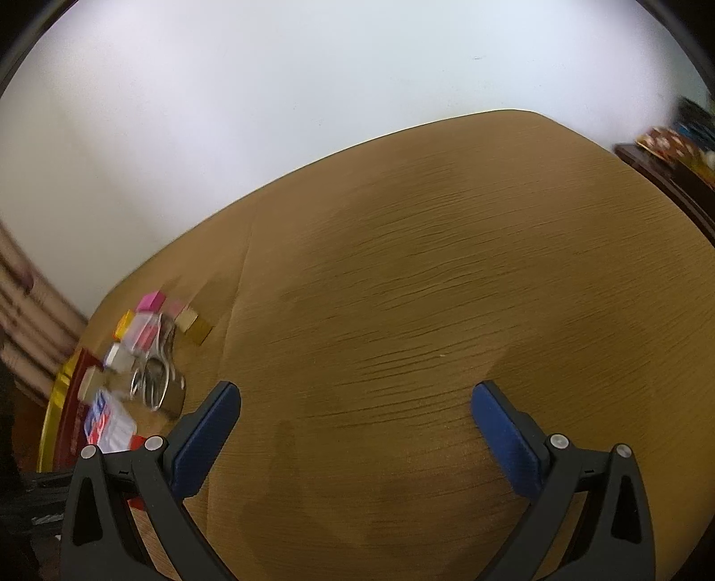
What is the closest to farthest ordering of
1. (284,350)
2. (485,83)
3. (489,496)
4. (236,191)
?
1. (489,496)
2. (284,350)
3. (485,83)
4. (236,191)

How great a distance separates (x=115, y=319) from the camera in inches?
18.74

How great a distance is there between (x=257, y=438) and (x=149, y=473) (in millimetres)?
114

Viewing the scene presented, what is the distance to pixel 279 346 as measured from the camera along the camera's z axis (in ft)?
0.64

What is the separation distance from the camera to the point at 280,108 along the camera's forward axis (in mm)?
352

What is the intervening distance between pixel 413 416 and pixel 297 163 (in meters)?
0.45

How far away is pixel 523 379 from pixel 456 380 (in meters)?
0.04

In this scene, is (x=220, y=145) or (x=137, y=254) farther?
(x=137, y=254)

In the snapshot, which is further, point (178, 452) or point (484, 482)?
point (484, 482)

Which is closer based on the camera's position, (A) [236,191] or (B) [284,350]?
(B) [284,350]

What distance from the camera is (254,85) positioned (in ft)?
1.03

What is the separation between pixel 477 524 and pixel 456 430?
0.05 m

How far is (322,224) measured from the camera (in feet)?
0.91

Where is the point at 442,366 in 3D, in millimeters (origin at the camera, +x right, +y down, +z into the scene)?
(47, 33, 138)

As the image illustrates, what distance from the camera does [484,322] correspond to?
0.469ft

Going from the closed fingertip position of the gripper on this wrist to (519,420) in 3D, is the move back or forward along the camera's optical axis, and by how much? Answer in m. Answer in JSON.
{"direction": "back", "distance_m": 0.055}

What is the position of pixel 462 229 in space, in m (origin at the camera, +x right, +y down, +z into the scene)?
(0.083, -0.057, 0.193)

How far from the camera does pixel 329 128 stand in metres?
0.39

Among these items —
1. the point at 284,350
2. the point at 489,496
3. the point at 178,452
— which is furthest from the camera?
the point at 284,350

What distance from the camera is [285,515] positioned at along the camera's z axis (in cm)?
11.4

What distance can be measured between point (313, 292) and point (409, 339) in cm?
9.2

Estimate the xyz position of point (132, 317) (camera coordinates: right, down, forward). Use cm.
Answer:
(-32.5, 2.1, 31.2)

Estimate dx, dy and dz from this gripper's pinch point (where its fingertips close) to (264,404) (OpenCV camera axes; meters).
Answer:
(-0.060, 0.030, 0.039)

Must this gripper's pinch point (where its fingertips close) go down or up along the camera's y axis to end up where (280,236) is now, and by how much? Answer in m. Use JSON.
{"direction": "up", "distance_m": 0.113}

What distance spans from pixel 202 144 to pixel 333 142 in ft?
0.78

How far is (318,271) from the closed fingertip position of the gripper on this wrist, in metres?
0.12

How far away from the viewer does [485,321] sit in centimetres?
14.3
